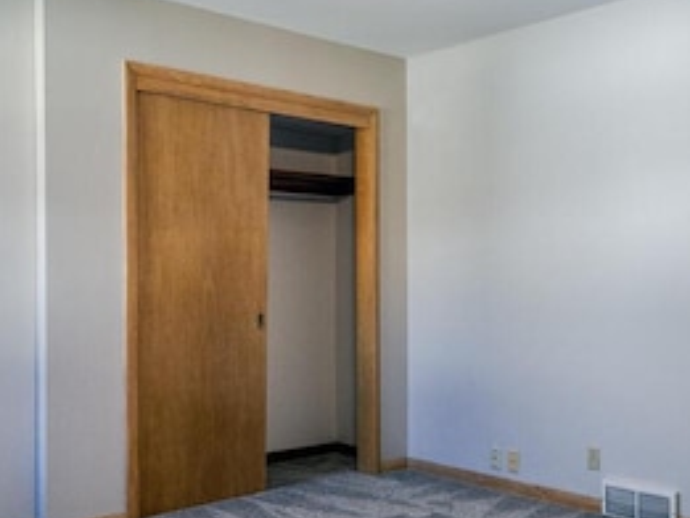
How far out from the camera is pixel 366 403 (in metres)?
5.04

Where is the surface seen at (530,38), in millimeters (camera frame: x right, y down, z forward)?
(1014, -1184, 4447)

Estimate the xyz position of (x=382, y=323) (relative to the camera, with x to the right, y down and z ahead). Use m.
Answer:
(0.24, 0.41, 5.06)

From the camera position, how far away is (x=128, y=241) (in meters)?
4.12

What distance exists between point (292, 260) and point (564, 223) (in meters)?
2.21

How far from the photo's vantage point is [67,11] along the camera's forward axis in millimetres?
3983

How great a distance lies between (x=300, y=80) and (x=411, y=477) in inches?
94.2

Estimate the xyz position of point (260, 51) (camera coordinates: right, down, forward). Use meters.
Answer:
(-0.43, -1.11, 4.61)

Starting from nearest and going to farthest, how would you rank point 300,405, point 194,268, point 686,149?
1. point 686,149
2. point 194,268
3. point 300,405

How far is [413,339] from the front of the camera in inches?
201

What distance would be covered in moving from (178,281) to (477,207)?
170cm

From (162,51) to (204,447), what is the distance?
204 centimetres

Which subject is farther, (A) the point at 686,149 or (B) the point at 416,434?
(B) the point at 416,434

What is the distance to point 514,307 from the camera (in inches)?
175

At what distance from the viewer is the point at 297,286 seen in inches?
230

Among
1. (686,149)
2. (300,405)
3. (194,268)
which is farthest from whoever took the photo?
(300,405)

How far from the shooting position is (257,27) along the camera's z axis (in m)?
4.60

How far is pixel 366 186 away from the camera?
5089mm

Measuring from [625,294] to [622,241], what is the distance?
26 cm

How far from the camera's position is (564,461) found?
13.6 feet

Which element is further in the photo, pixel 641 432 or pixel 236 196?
pixel 236 196

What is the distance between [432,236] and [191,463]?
1.92 m
